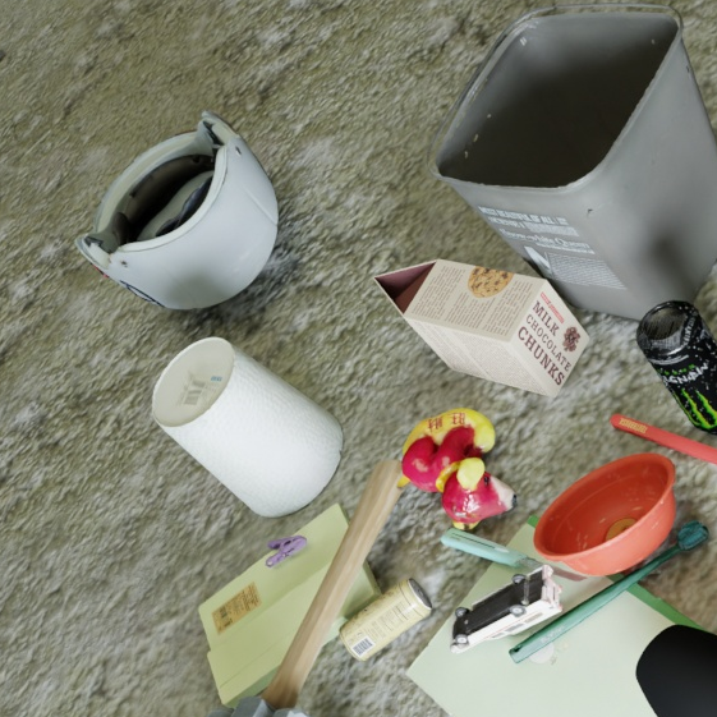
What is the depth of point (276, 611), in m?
1.124
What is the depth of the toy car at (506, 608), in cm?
97.2
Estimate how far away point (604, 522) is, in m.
0.928
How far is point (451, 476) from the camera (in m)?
1.048
